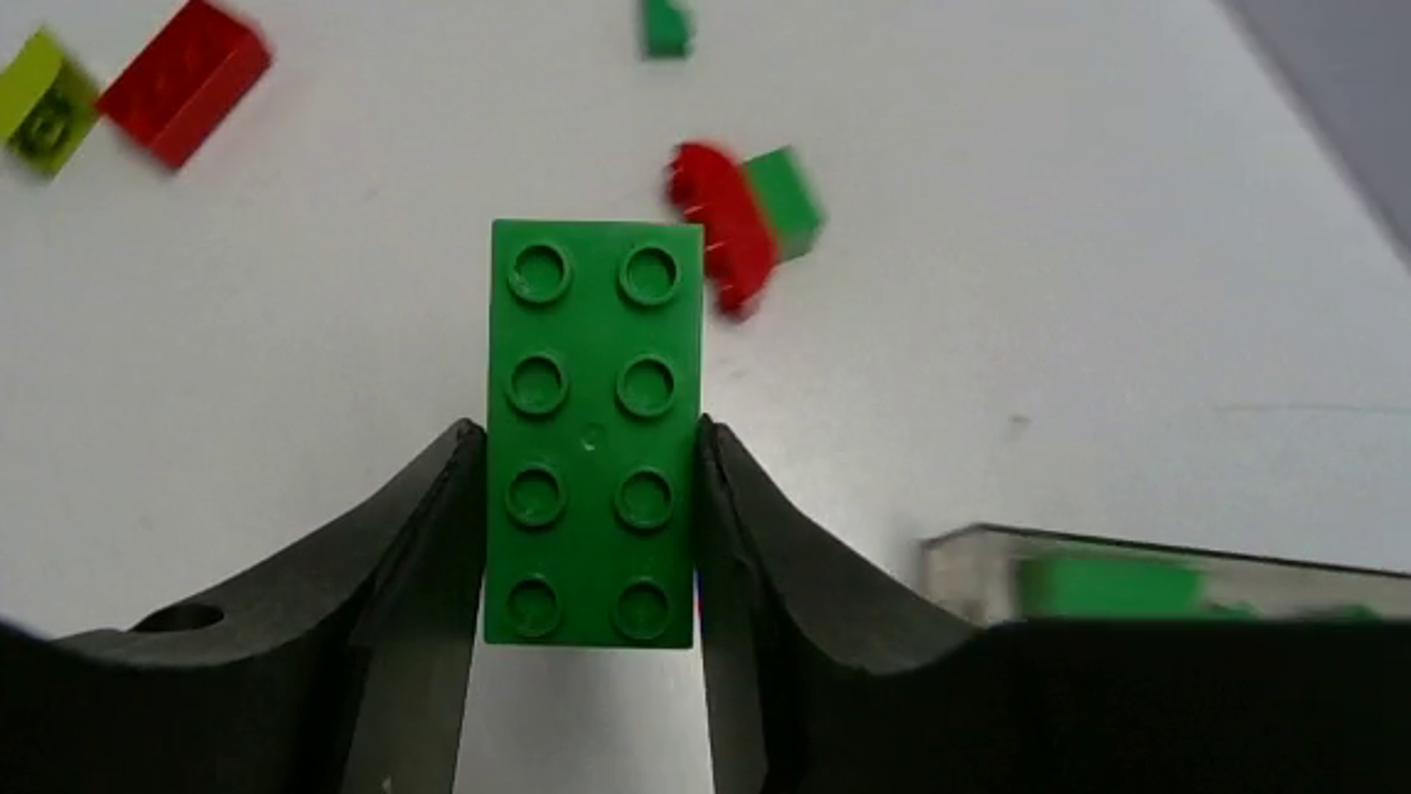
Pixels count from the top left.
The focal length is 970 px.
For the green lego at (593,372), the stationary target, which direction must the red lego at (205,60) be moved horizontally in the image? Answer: right
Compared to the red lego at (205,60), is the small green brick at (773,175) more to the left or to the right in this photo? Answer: right
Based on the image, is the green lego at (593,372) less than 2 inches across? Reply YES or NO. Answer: YES
